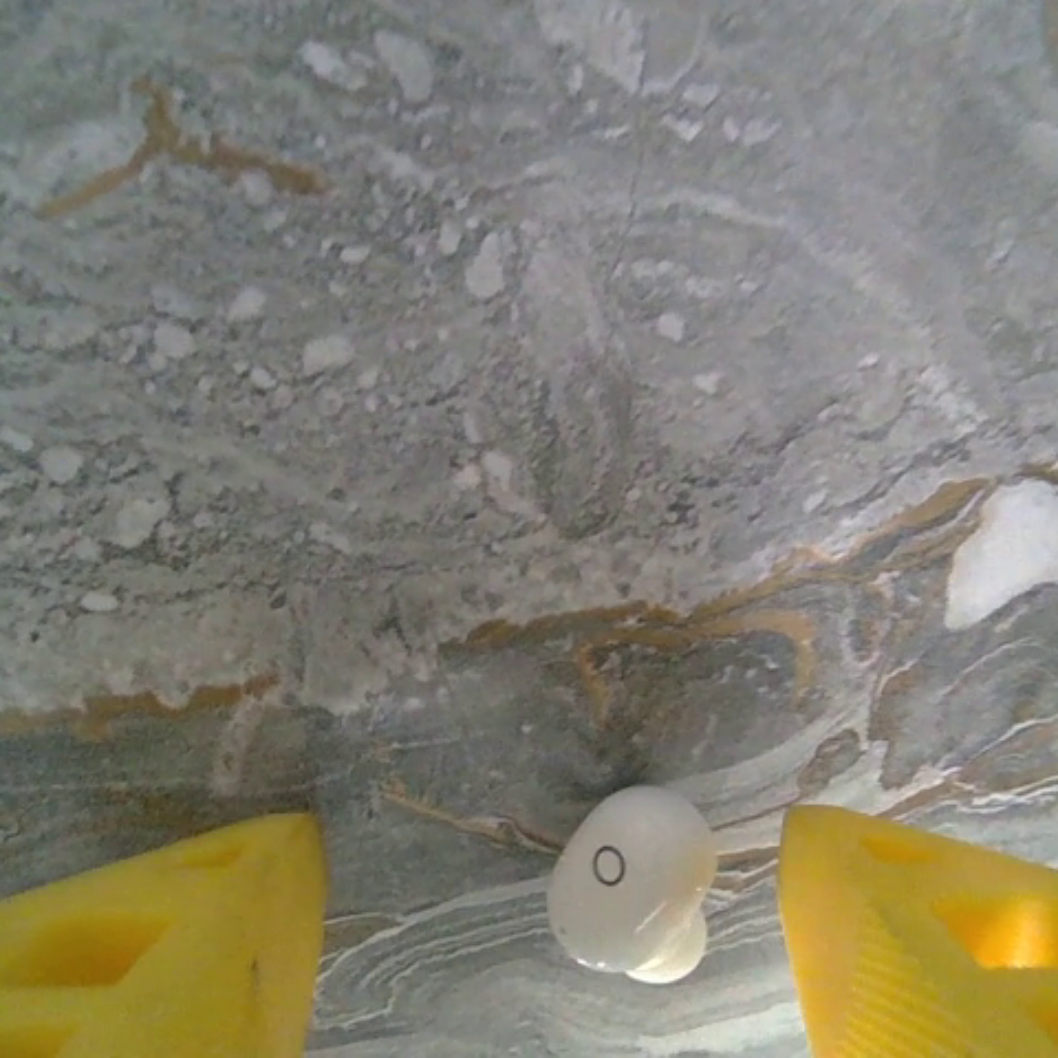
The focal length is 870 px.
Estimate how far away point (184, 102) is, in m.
0.066
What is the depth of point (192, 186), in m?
0.068
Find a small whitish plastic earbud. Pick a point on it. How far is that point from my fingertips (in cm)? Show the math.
Where the fingertips would meet: pixel (547, 855), depth ≈ 9.3 cm
Small whitish plastic earbud: pixel (635, 871), depth ≈ 9.5 cm
Ahead = object depth − fingertip depth = 9.5 − 9.3 = 0.2 cm
Right of the fingertips ≈ 1.0 cm
Down from the fingertips ≈ 0.3 cm
Distance = √(ahead² + right² + down²) = √(0.2² + 1.0² + 0.3²) = 1.1 cm
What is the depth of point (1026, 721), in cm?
11.4
